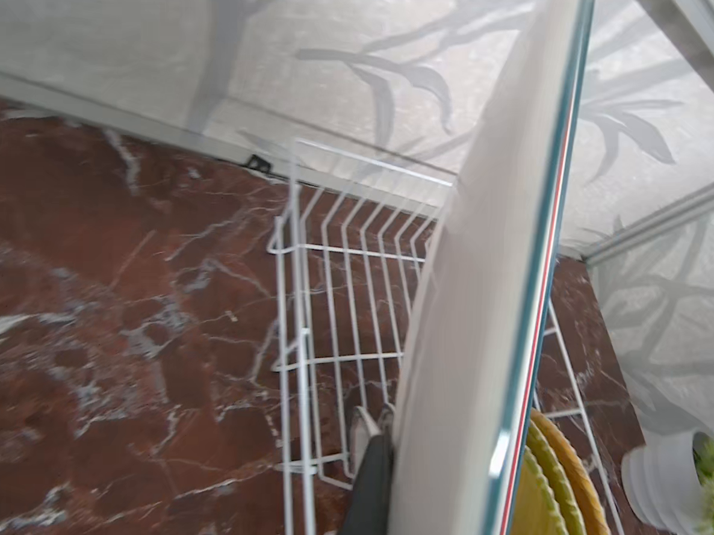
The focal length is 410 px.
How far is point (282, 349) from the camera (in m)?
0.38
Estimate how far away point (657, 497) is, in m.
0.57
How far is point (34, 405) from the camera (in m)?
0.27
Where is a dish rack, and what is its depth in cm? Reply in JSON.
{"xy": [348, 247], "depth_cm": 48.3}
